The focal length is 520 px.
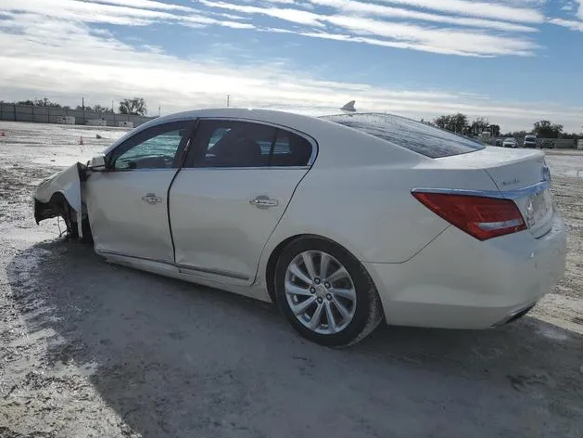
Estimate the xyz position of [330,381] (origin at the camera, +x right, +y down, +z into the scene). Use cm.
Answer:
(23, 96, 305)

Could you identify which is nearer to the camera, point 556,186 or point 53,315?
point 53,315

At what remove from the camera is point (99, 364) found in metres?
3.16

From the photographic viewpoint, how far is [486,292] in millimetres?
2892

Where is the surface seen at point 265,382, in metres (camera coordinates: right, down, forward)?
(-0.15, 0.95, 3.02)

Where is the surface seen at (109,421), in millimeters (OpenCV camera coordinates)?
(-912, 1017, 2609)

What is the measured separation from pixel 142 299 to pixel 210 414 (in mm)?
1761

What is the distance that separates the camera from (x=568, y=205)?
10.2 m

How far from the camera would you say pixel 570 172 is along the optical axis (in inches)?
842

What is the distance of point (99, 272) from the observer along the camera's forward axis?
4.85 metres

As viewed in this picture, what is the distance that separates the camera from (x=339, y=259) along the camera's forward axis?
328cm

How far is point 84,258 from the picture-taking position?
5.26 m

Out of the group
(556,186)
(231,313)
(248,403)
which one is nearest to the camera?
(248,403)

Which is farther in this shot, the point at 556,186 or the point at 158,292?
the point at 556,186

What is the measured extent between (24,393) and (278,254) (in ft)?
5.64

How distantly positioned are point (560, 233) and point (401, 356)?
130cm

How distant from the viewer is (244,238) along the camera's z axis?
3708 millimetres

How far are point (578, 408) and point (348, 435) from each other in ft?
4.27

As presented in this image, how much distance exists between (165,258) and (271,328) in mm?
1166

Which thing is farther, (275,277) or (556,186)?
(556,186)

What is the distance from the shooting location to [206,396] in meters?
2.85

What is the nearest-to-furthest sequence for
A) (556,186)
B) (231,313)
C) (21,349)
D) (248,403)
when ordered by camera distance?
(248,403)
(21,349)
(231,313)
(556,186)

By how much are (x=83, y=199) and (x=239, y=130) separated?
2022 millimetres
